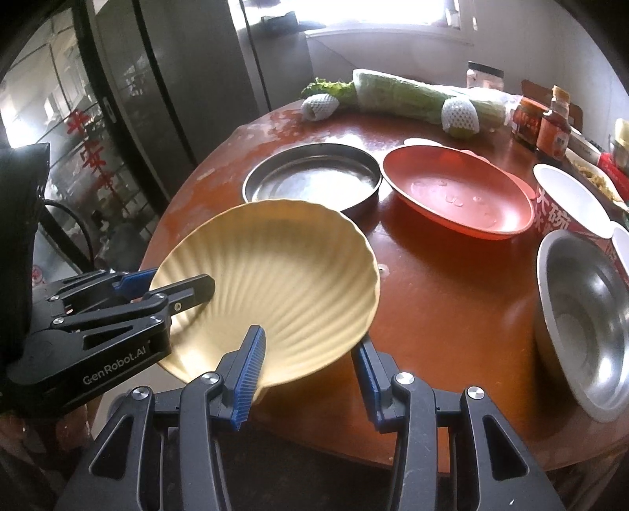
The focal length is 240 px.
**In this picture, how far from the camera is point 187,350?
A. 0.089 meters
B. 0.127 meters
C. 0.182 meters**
B.

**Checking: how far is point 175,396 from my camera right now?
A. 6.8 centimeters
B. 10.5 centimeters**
A.

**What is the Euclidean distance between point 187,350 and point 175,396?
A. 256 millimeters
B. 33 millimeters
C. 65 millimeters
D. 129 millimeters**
C.

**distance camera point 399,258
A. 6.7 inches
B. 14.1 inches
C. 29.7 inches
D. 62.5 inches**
A.

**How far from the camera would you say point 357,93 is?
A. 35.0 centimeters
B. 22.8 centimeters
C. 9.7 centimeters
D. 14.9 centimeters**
A.

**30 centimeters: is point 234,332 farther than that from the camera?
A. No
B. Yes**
A.

